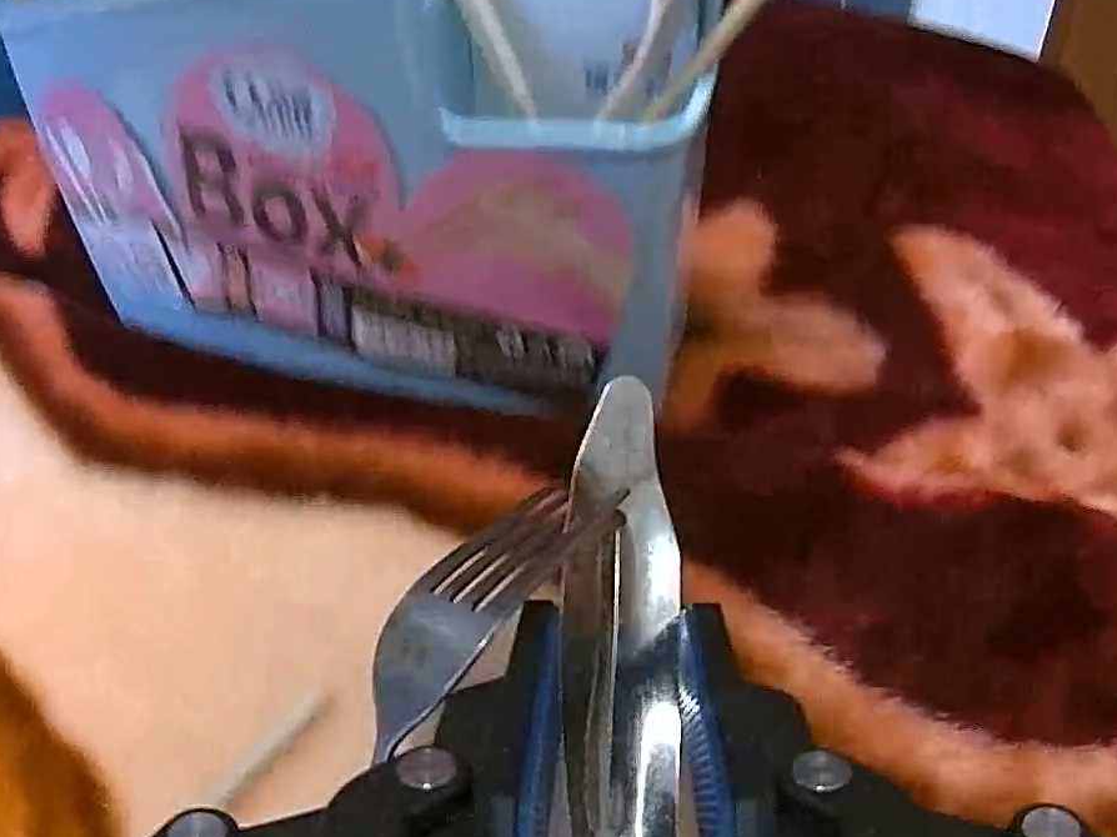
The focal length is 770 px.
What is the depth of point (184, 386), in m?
0.189
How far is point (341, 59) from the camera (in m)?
0.124
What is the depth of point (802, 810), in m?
0.074
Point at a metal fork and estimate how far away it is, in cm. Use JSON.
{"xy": [464, 599], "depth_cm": 12.4}
